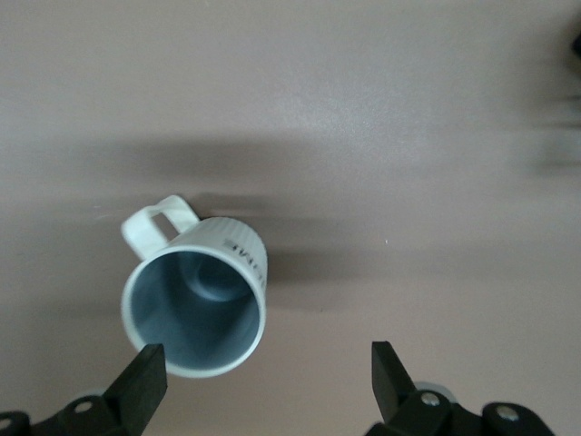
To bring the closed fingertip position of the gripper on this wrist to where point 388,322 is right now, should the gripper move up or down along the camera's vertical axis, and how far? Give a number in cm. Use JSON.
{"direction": "down", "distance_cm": 3.3}

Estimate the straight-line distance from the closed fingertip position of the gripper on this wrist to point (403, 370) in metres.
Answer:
0.065

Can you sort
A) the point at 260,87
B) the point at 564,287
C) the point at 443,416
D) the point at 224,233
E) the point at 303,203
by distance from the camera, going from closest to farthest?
the point at 443,416
the point at 224,233
the point at 260,87
the point at 303,203
the point at 564,287

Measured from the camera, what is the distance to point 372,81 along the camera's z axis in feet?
0.884

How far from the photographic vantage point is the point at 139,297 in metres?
0.213

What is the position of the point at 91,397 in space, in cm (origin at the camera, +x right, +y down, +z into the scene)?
(-6.3, 5.6, 10.9)

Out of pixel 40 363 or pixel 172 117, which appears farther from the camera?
pixel 40 363

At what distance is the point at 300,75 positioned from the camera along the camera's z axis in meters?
0.267

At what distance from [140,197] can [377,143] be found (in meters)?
0.196

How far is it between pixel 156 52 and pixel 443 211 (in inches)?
10.19

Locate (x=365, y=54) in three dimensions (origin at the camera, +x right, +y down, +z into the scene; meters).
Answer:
(0.055, -0.125, 0.265)

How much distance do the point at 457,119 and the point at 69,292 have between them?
354 mm

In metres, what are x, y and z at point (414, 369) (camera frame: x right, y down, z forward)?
(0.113, 0.140, 0.325)

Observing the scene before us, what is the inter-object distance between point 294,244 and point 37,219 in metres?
0.212

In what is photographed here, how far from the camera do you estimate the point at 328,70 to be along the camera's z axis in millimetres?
267

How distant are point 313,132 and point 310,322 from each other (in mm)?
164

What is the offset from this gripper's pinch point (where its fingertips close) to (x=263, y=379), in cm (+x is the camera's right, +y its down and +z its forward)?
(-1.6, 8.8, 15.9)

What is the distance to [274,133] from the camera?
0.276m

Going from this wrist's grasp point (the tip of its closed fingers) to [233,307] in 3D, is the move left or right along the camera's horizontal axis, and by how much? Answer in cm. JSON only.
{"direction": "left", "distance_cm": 3.7}

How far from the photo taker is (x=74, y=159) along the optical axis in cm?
27.6

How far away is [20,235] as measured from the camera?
0.943ft

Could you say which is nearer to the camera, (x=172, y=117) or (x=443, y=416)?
(x=443, y=416)

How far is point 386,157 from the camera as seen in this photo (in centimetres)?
28.2

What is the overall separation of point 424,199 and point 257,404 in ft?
0.791

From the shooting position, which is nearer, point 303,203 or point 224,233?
point 224,233

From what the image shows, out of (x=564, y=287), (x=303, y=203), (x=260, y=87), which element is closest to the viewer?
(x=260, y=87)

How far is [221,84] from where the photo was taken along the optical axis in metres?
0.267
